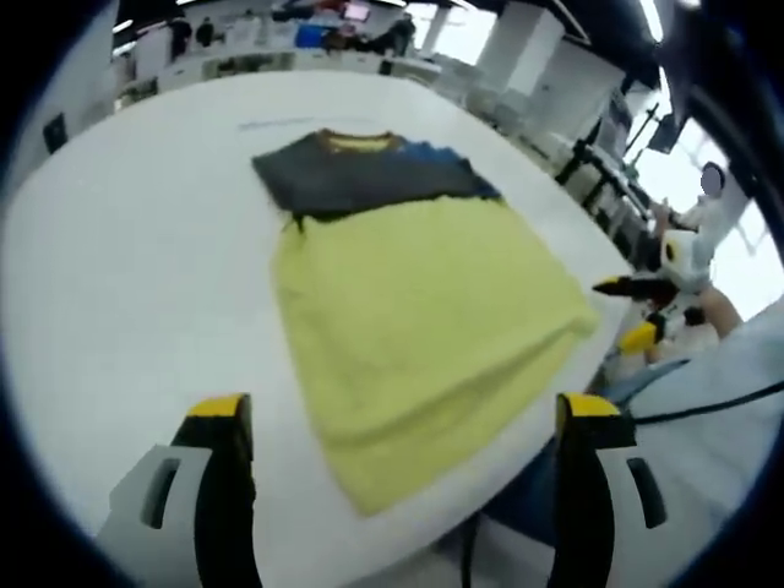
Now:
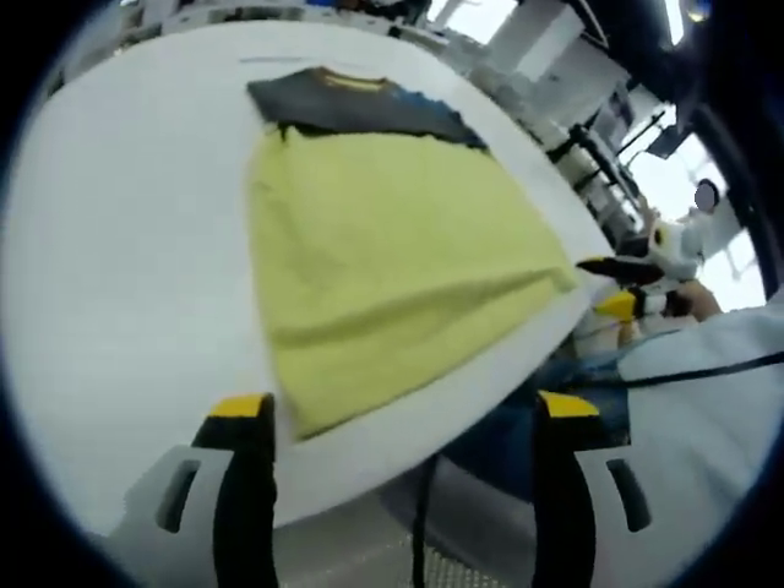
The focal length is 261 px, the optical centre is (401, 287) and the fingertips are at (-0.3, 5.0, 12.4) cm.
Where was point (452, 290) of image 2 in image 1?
[484, 371]
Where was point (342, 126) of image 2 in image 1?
[357, 205]
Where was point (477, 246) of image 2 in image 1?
[503, 318]
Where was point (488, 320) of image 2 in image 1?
[518, 389]
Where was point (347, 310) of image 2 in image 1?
[391, 415]
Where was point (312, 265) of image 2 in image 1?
[352, 371]
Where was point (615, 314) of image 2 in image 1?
[638, 347]
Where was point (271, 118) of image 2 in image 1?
[285, 206]
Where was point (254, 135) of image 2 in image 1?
[270, 226]
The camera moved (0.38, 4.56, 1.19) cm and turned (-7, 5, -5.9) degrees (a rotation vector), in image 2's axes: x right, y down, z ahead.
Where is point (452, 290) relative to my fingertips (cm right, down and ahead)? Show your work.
In image 1: (484, 371)
Lens distortion: too large to triangulate
Estimated depth ~ 19.3 cm
Right of the camera = (x - centre x) * depth / focal length = (452 - 401) * 19.3 / 261 = 3.8 cm
Down from the camera = (y - centre y) * depth / focal length = (290 - 287) * 19.3 / 261 = 0.2 cm
Offset = (right, down, depth) - fingertips = (3.8, 0.2, 19.3) - (-0.3, 5.0, 12.4) = (4.1, -4.8, 6.9) cm
Would the fingertips close on that exact spot? no
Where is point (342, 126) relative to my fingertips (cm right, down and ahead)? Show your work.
In image 1: (357, 205)
Lens distortion: too large to triangulate
Estimated depth ~ 22.9 cm
Right of the camera ~ -6.2 cm
Down from the camera ~ -16.7 cm
Offset = (right, down, depth) - fingertips = (-6.2, -16.7, 22.9) - (-0.3, 5.0, 12.4) = (-5.9, -21.7, 10.5) cm
Would the fingertips close on that exact spot? no
